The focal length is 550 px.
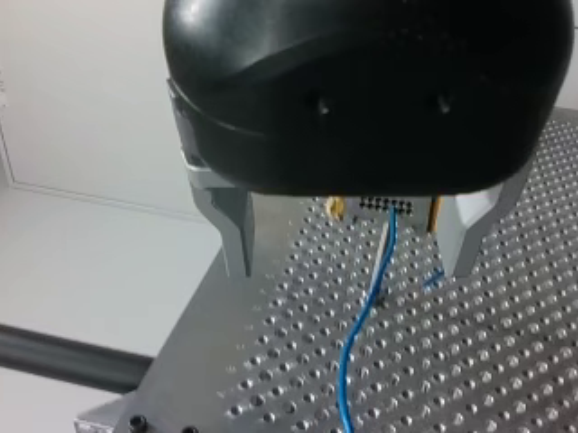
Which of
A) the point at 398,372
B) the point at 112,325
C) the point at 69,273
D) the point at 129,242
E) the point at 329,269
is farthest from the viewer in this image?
the point at 129,242

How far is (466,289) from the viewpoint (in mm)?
440

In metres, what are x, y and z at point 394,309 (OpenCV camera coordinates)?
(0.081, 0.071, 0.414)

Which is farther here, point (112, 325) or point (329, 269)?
point (112, 325)

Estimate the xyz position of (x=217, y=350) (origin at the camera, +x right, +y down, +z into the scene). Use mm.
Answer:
(-48, 90, 365)

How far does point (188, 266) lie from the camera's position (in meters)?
1.51

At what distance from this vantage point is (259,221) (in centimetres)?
50.3

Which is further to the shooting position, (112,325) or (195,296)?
(112,325)

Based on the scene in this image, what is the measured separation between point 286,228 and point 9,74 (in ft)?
4.43

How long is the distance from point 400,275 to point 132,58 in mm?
1171

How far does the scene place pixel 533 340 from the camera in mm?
397

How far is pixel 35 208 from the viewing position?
1686mm

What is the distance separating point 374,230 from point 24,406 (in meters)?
0.95

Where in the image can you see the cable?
(358, 327)

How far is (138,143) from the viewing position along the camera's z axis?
5.116ft

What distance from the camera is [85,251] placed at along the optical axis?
153.0cm

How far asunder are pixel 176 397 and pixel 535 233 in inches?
14.49

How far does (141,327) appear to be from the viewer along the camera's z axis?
1320mm
